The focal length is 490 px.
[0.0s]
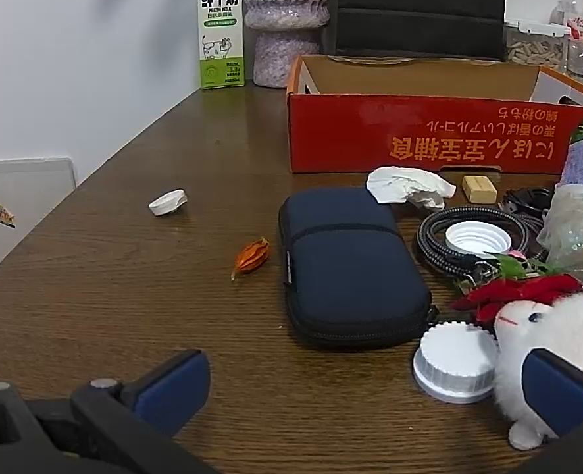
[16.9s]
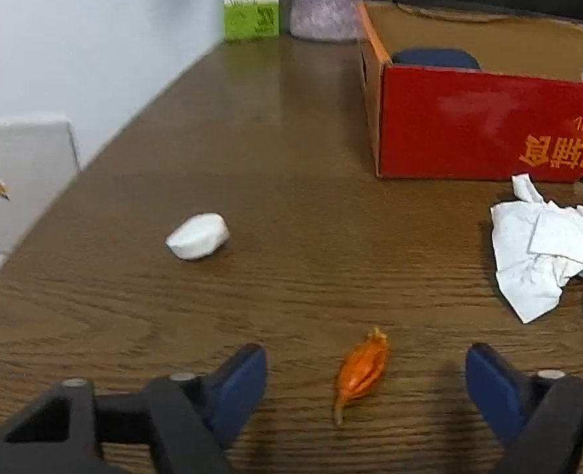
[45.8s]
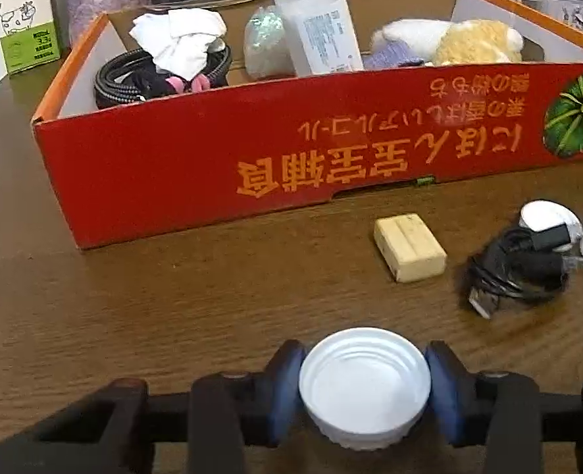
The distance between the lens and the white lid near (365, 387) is 0.128 m.
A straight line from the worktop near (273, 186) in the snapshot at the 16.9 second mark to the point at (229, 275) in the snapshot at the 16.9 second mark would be 0.079 m long.
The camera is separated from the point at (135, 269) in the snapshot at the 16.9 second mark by 0.233 m.
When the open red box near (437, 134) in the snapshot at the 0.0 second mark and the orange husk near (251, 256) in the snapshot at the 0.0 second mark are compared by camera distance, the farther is the open red box.
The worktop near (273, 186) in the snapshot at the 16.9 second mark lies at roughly 0.288 m from the camera.
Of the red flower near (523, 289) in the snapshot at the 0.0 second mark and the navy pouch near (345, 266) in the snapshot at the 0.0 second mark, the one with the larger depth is the navy pouch.
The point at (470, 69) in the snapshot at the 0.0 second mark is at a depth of 0.581 m.
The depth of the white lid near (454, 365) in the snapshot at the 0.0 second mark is 0.198 m.
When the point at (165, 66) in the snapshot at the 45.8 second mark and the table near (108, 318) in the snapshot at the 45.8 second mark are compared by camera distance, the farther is the point at (165, 66) in the snapshot at the 45.8 second mark.
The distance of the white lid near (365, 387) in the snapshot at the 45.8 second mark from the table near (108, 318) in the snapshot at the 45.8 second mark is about 0.121 m.
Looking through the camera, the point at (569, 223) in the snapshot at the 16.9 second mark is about 0.204 m away.
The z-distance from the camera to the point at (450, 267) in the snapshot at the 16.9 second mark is 0.222 m.
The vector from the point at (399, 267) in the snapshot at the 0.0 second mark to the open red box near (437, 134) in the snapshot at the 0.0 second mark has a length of 0.198 m.
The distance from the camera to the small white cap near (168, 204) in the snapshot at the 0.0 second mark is 0.364 m.
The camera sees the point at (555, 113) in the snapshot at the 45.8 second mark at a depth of 0.241 m.
